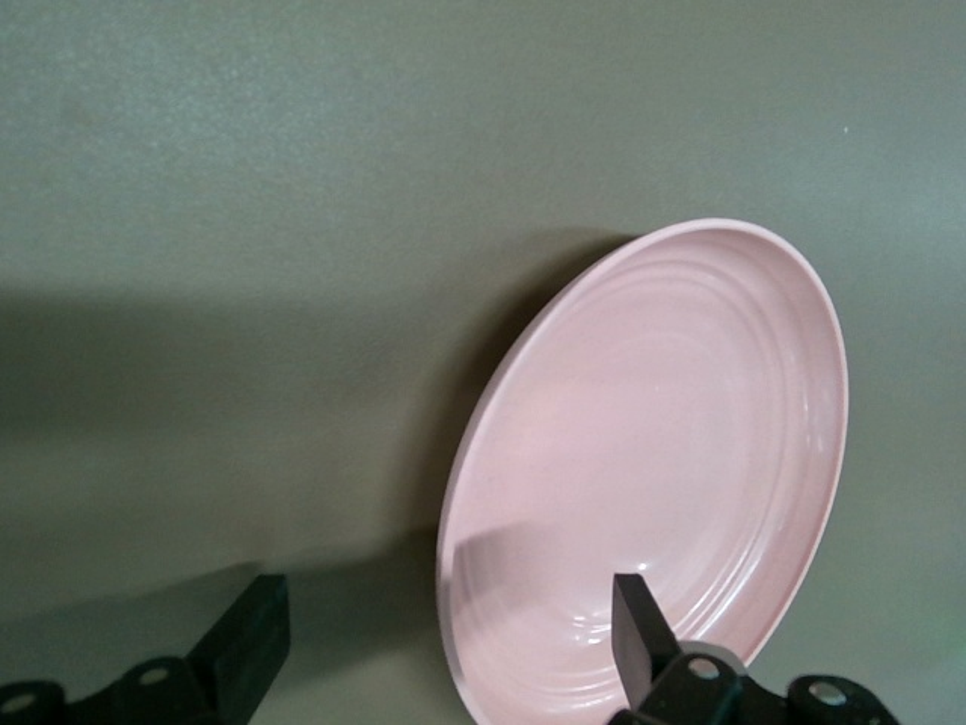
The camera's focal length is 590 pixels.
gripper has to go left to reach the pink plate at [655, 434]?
no

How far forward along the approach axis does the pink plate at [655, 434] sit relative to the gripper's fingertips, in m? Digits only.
0.062

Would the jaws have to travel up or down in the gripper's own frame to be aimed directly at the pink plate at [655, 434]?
up

